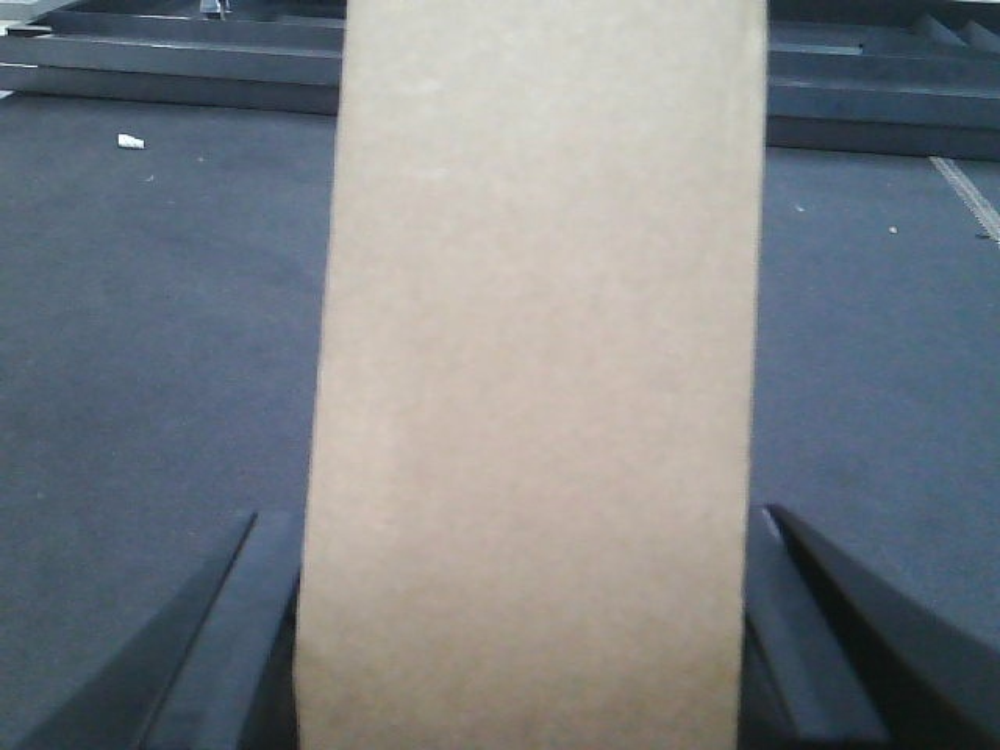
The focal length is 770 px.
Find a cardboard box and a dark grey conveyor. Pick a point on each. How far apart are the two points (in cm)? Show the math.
Cardboard box: pixel (539, 313), depth ≈ 8.5 cm
Dark grey conveyor: pixel (158, 313), depth ≈ 68.4 cm
Offset in the image plane ≈ 30.5 cm
Depth offset = 68.4 - 8.5 = 59.9 cm
Total distance = √(offset in the image plane² + depth offset²) = √(30.5² + 59.9²) = 67.2 cm
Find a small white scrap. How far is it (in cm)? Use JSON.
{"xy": [133, 141], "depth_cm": 100.1}
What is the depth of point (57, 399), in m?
0.586
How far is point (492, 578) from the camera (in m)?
0.084
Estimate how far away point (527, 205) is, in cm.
8.5
